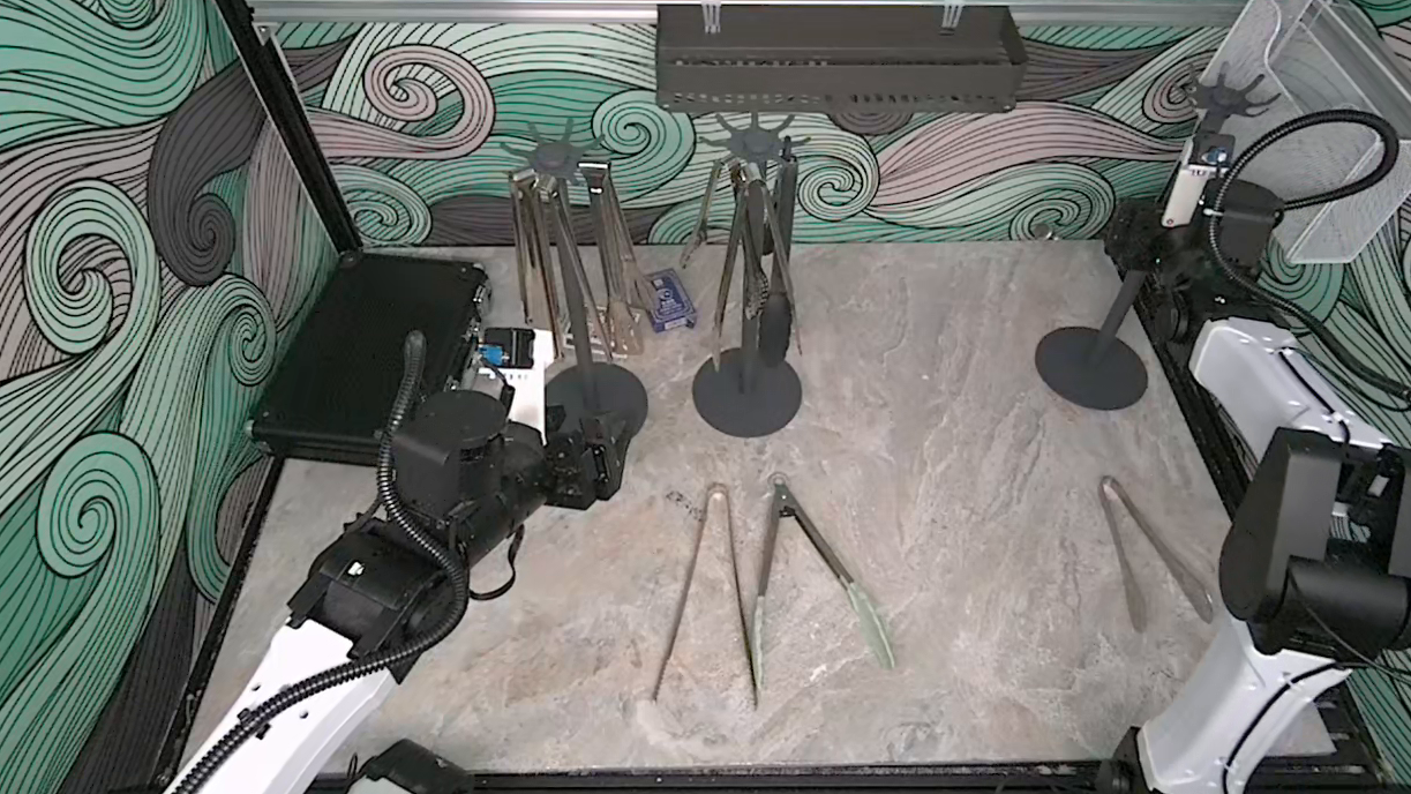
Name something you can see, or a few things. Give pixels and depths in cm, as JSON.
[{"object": "steel tongs", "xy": [534, 189], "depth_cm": 73.2}, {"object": "blue card box", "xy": [669, 304], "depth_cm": 114.7}, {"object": "aluminium rail", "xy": [265, 7], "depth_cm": 96.5}, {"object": "green tipped tongs", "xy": [781, 500], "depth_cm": 96.1}]
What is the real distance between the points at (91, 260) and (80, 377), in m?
0.107
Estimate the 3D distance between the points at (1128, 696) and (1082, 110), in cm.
71.1
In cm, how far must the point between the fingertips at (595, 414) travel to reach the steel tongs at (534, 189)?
20.4
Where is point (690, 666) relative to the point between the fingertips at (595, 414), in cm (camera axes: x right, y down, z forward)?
8.1, 27.1, 11.7
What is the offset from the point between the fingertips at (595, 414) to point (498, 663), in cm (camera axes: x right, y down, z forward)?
-11.6, 26.8, 11.9
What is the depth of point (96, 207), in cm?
77.2
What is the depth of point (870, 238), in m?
1.274
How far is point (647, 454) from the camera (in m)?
1.017
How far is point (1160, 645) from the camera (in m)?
0.871
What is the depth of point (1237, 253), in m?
0.708
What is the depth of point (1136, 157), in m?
1.169
